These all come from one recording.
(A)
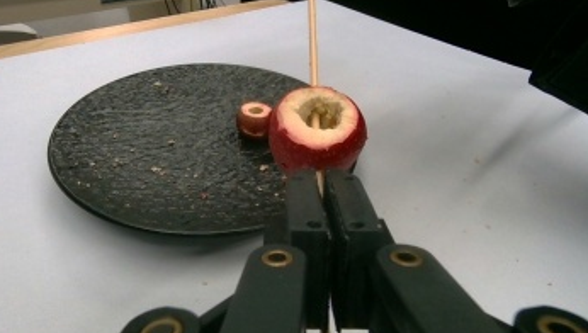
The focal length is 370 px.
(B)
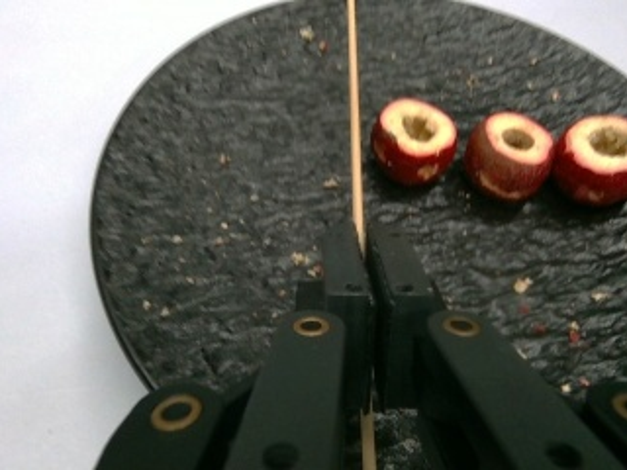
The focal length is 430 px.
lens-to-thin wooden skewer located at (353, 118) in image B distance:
16.6cm.
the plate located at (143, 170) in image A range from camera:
23.4cm.
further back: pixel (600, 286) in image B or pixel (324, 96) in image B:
Pixel (324, 96) in image B.
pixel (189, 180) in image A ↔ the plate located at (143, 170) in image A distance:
3.1cm.
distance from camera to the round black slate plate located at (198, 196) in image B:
13.9cm.
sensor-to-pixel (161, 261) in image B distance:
12.2cm.
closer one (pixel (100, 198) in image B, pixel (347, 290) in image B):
Pixel (347, 290) in image B.
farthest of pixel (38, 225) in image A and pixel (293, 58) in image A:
Pixel (293, 58) in image A.
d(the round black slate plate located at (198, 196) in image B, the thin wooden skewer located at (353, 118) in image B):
6.8cm.
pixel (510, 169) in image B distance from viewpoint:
13.9cm.
